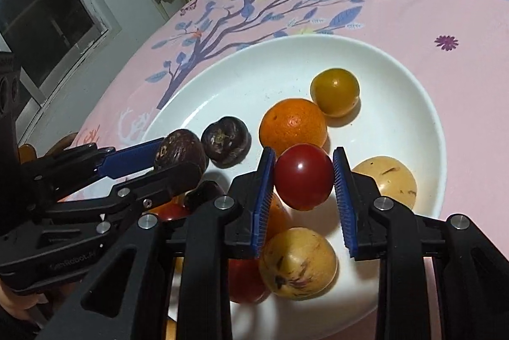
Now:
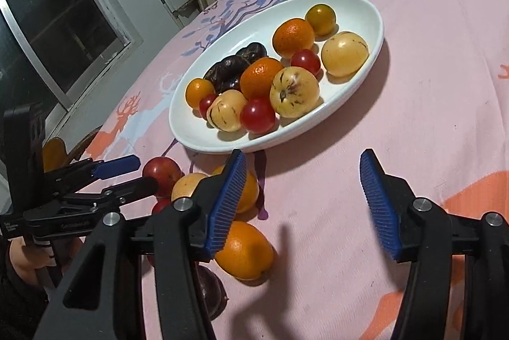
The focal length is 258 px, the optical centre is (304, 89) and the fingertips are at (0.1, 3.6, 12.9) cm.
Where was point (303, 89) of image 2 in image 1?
[314, 285]
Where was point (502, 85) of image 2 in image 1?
out of view
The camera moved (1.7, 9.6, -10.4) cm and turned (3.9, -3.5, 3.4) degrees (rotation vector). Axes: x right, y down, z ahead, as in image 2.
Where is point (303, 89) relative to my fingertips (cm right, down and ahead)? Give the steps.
In image 1: (314, 285)
Lens distortion: too large to triangulate
Estimated depth ≈ 19.4 cm
Right of the camera = (x - centre x) · depth / focal length = (303 - 304) · 19.4 / 258 = -0.1 cm
Down from the camera = (y - centre y) · depth / focal length = (89 - 89) · 19.4 / 258 = 0.0 cm
Offset = (right, down, depth) - fingertips = (-0.1, 0.0, 19.4) - (0.1, 3.6, 12.9) = (-0.2, -3.6, 6.5) cm
Between the fingers? no
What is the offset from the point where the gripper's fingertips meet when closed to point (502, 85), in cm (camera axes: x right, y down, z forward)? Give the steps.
In image 1: out of view, so can't triangulate
Estimated depth ≈ 15.2 cm
Right of the camera ≈ 14.9 cm
Down from the camera ≈ -0.3 cm
Offset = (right, down, depth) - fingertips = (14.9, -0.3, 15.2) - (0.1, 3.6, 12.9) = (14.8, -3.9, 2.3) cm
Between the fingers? no
